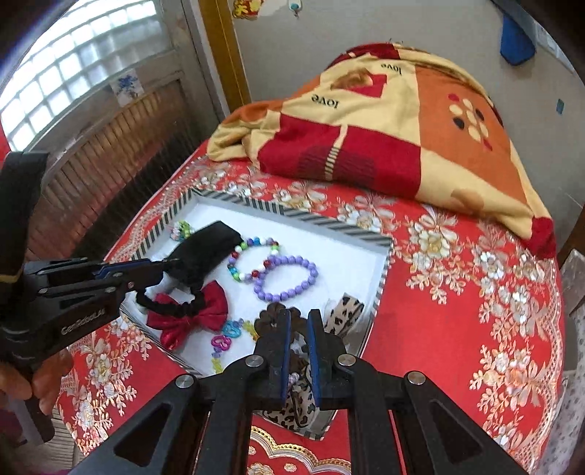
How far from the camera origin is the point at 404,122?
30.5 cm

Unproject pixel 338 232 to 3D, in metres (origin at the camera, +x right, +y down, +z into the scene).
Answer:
(0.055, -0.033, 0.278)

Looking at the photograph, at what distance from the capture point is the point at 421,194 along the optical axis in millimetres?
292

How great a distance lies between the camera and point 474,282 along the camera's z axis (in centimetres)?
23.3

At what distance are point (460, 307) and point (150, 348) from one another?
401 millimetres

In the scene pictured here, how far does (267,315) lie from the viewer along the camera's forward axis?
0.230 meters

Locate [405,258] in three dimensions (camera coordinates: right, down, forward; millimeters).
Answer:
(143, -1, 267)

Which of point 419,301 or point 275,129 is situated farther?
point 275,129

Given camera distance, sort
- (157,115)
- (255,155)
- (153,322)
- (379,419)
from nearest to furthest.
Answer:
1. (379,419)
2. (153,322)
3. (255,155)
4. (157,115)

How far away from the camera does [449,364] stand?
188 mm

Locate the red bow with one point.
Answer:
(200, 317)

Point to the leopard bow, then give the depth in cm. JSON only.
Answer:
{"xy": [344, 311], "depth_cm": 19.8}

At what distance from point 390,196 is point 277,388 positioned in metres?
0.334

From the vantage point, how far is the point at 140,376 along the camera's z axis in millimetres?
215

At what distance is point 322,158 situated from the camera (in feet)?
1.053

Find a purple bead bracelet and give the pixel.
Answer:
(289,278)

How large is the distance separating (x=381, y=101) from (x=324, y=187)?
21.1cm

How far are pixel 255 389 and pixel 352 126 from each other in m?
0.396

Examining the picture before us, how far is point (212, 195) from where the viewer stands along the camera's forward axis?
1.097ft

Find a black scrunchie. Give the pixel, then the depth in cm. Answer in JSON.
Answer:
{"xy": [172, 309], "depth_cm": 17.7}

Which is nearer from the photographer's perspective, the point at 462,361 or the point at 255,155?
the point at 462,361
